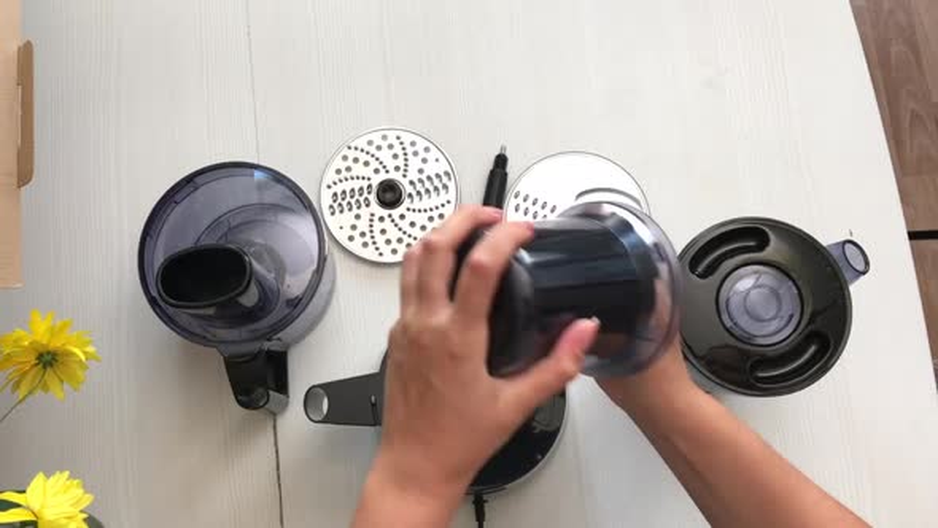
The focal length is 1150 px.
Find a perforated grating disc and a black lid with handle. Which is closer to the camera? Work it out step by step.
Perforated grating disc: at (387, 193), depth ≈ 128.4 cm
Black lid with handle: at (767, 304), depth ≈ 115.6 cm
Comparison: 115.6 < 128.4
Closer: black lid with handle
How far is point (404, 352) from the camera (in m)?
0.98
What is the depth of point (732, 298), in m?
1.16
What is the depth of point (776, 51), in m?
1.32
